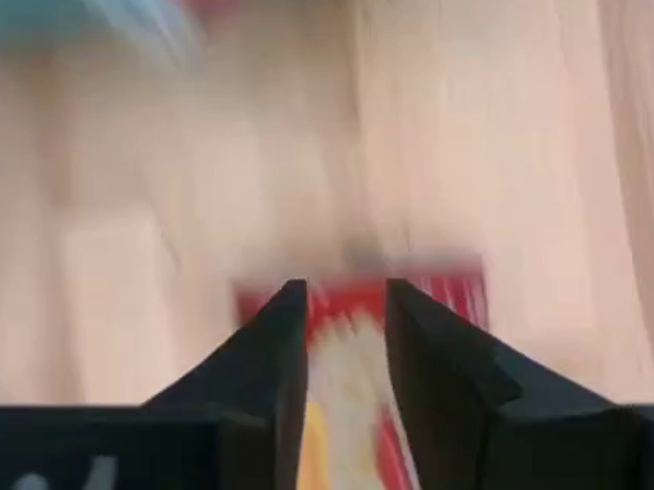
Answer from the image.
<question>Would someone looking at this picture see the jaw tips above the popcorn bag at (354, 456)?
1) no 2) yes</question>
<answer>2)</answer>
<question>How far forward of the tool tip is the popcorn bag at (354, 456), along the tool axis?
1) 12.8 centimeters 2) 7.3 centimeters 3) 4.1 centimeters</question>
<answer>2)</answer>
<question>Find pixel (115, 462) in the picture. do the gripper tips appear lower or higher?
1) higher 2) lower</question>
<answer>1)</answer>
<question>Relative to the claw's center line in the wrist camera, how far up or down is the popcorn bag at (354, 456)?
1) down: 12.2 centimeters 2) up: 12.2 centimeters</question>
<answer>1)</answer>
